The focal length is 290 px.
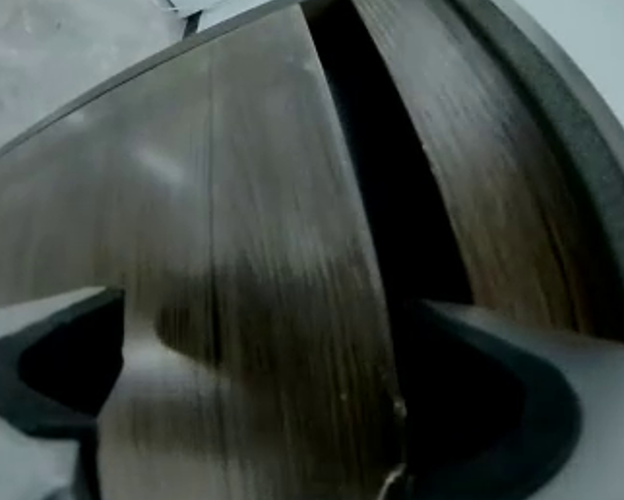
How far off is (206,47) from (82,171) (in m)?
0.11

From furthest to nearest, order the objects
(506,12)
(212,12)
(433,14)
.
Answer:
(212,12) > (433,14) > (506,12)

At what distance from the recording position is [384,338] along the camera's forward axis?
0.10 metres

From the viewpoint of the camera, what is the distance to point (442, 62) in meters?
0.10

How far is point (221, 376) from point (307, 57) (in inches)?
5.79

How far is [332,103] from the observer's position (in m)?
0.11

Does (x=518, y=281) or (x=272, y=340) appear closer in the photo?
(x=518, y=281)

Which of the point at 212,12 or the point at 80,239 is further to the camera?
the point at 212,12

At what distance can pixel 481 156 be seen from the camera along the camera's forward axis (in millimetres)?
94

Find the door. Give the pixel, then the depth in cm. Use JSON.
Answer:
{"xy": [218, 239], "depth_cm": 11.1}

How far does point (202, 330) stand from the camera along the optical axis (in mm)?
108

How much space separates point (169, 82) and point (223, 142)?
7.5 cm

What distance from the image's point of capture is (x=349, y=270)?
0.346 feet

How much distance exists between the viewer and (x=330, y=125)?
0.356 feet

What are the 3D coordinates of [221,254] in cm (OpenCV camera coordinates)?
(-3.4, 0.3, 11.0)

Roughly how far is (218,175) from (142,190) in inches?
1.55

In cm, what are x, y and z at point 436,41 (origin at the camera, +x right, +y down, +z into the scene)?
(6.0, -8.7, 10.5)

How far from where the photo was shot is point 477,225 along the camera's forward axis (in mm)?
91
